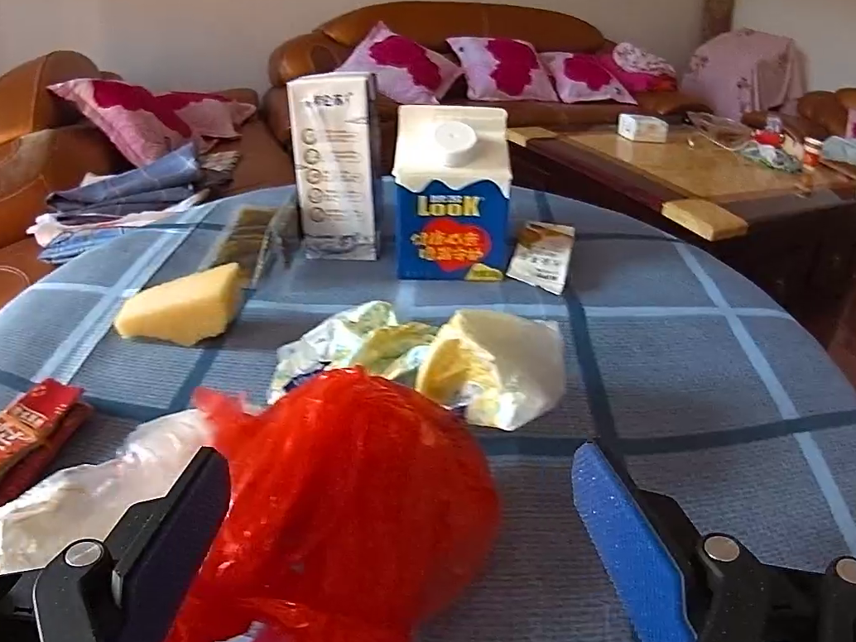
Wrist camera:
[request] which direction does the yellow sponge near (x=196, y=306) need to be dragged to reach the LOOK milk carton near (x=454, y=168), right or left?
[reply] Right.
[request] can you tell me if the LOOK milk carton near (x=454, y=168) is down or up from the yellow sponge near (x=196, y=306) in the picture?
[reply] Up.
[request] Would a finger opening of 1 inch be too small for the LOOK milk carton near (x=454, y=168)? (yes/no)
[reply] Yes.
